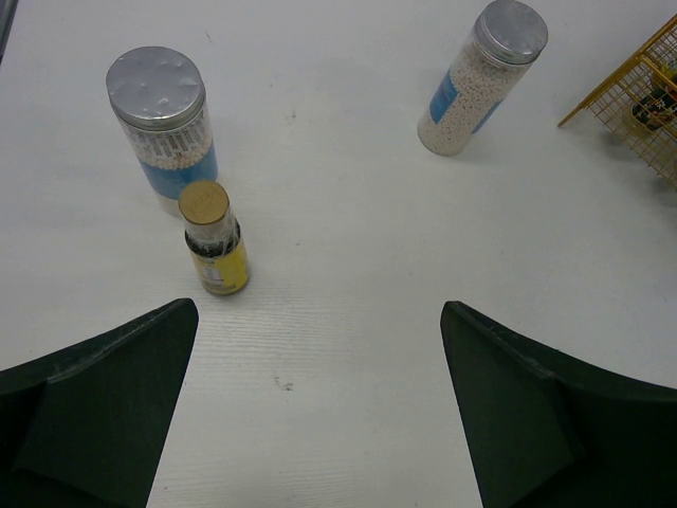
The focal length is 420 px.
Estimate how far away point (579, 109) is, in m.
0.48
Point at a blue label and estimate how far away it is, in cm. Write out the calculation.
Pixel: (167, 182)
Opposite edges: (149, 183), (216, 164)
Size in the image = sqrt((216 - 149)^2 + (183 - 164)^2) = 70 px
True size: about 5.4 cm
Distance from the camera = focal length * true size / size in the image = 420 * 5.4 / 70 = 32.4 cm
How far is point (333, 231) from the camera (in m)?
0.40
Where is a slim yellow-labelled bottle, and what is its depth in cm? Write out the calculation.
Pixel: (215, 240)
Opposite edges: (188, 246), (240, 229)
Size in the image = sqrt((240 - 188)^2 + (246 - 229)^2) = 55 px
True size: about 3.4 cm
Distance from the camera = focal length * true size / size in the image = 420 * 3.4 / 55 = 26.0 cm
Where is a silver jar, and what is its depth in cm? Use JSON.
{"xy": [153, 84], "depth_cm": 25.1}
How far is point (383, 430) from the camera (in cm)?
35.3
